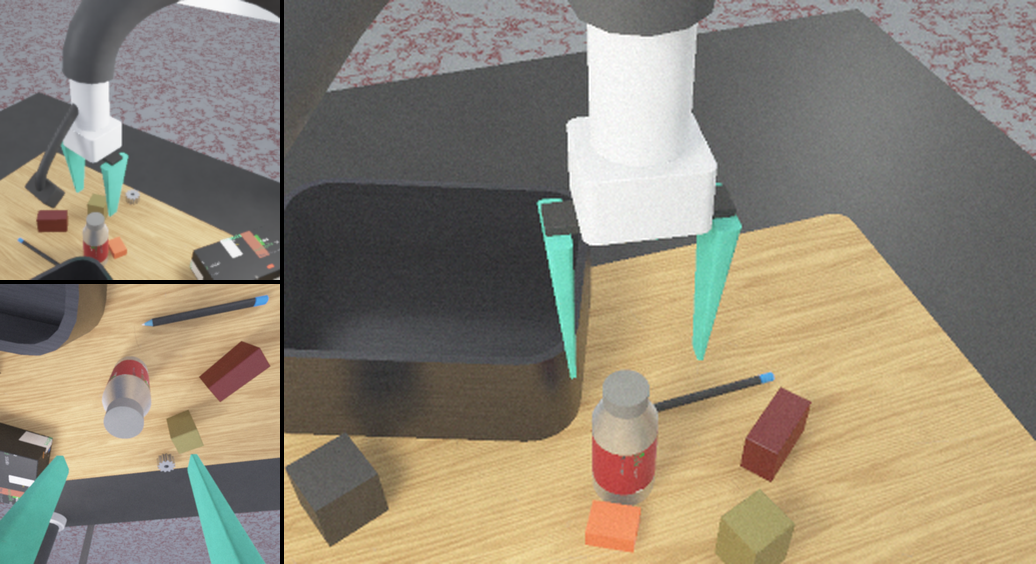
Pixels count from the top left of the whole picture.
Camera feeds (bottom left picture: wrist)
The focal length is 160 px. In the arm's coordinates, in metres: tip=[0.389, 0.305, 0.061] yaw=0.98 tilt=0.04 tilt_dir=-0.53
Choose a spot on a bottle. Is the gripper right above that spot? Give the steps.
Bottle: pixel (127, 398)
Going straight down, the gripper lands at: (130, 430)
Gap right in the picture ≈ -0.002 m
Gap up in the picture ≈ 0.021 m
Picture right, in the arm's axes = (cos(yaw), sin(yaw)) = (cos(0.98), sin(0.98)) = (0.557, 0.830)
Picture up, in the arm's axes = (-sin(yaw), cos(yaw)) = (-0.830, 0.557)
Move = gap right × picture right + gap up × picture up = -0.002 × (0.557, 0.830) + 0.021 × (-0.830, 0.557) = (-0.019, 0.010) m
New position = tip + move = (0.389, 0.305) + (-0.019, 0.010) = (0.370, 0.315) m
Length of the move = √((-0.019)² + 0.010²) = 0.021 m
Lined up (within 0.02 m)? 0.021 ≥ 0.02, so no
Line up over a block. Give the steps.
Block: pixel (184, 432)
Going straight down, the gripper lands at: (130, 430)
Gap right in the picture ≈ 0.061 m
Gap up in the picture ≈ -0.054 m
Picture right, in the arm's axes = (cos(yaw), sin(yaw)) = (cos(0.98), sin(0.98)) = (0.557, 0.830)
Picture up, in the arm's axes = (-sin(yaw), cos(yaw)) = (-0.830, 0.557)
Move = gap right × picture right + gap up × picture up = 0.061 × (0.557, 0.830) + (-0.054) × (-0.830, 0.557) = (0.079, 0.021) m
New position = tip + move = (0.389, 0.305) + (0.079, 0.021) = (0.468, 0.326) m
Length of the move = √(0.079² + 0.021²) = 0.082 m
Lined up before the move (within 0.02 m)? 0.082 ≥ 0.02, so no
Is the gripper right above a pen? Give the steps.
Pen: pixel (208, 311)
Going straight down, the gripper lands at: (130, 430)
Gap right in the picture ≈ 0.076 m
Gap up in the picture ≈ 0.069 m
Picture right, in the arm's axes = (cos(yaw), sin(yaw)) = (cos(0.98), sin(0.98)) = (0.557, 0.830)
Picture up, in the arm's axes = (-sin(yaw), cos(yaw)) = (-0.830, 0.557)
Move = gap right × picture right + gap up × picture up = 0.076 × (0.557, 0.830) + 0.069 × (-0.830, 0.557) = (-0.015, 0.102) m
New position = tip + move = (0.389, 0.305) + (-0.015, 0.102) = (0.374, 0.407) m
Length of the move = √((-0.015)² + 0.102²) = 0.103 m
Lined up (within 0.02 m)? 0.103 ≥ 0.02, so no
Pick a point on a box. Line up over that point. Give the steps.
Box: pixel (21, 460)
Going straight down, the gripper lands at: (130, 430)
Gap right in the picture ≈ -0.164 m
Gap up in the picture ≈ -0.096 m
Picture right, in the arm's axes = (cos(yaw), sin(yaw)) = (cos(0.98), sin(0.98)) = (0.557, 0.830)
Picture up, in the arm's axes = (-sin(yaw), cos(yaw)) = (-0.830, 0.557)
Move = gap right × picture right + gap up × picture up = -0.164 × (0.557, 0.830) + (-0.096) × (-0.830, 0.557) = (-0.012, -0.190) m
New position = tip + move = (0.389, 0.305) + (-0.012, -0.190) = (0.377, 0.115) m
Length of the move = √((-0.012)² + (-0.190)²) = 0.190 m
Lined up before the move (within 0.02 m)? 0.190 ≥ 0.02, so no
